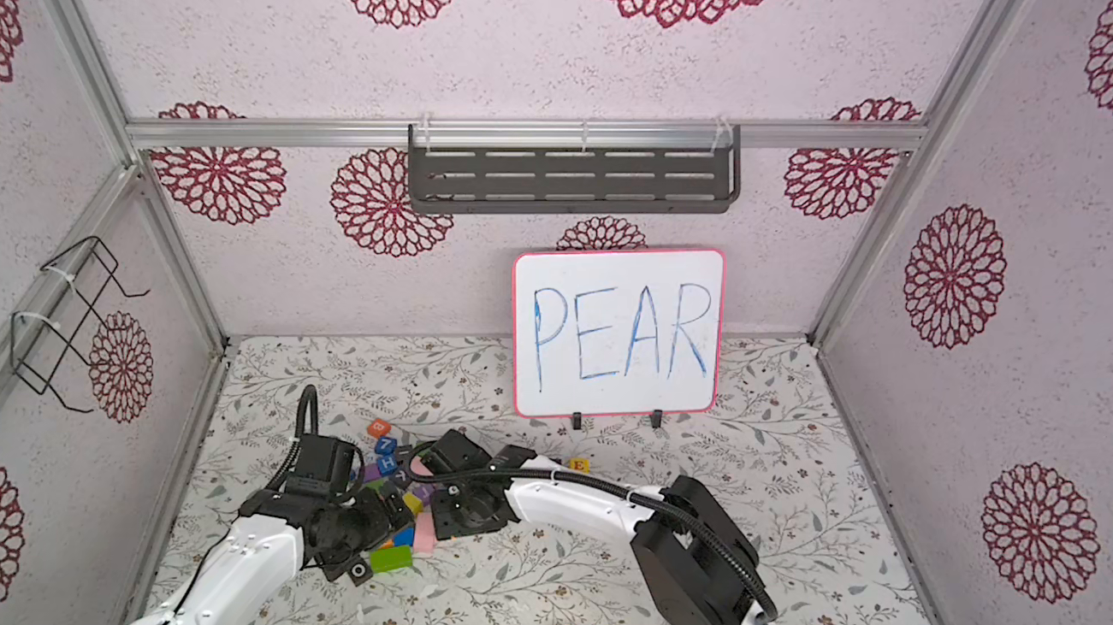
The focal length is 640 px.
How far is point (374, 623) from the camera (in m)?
0.888
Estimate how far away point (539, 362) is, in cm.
106.5
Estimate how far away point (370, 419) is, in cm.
111.9
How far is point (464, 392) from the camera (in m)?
1.156
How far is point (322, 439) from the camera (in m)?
0.703
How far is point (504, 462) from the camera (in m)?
0.735
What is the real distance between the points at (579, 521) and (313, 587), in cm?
46.8
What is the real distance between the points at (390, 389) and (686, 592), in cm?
72.7
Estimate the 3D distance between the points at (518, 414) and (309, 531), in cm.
53.4
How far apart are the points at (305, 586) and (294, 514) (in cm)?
35.1
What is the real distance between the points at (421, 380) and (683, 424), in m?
0.478
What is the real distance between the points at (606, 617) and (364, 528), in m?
0.368
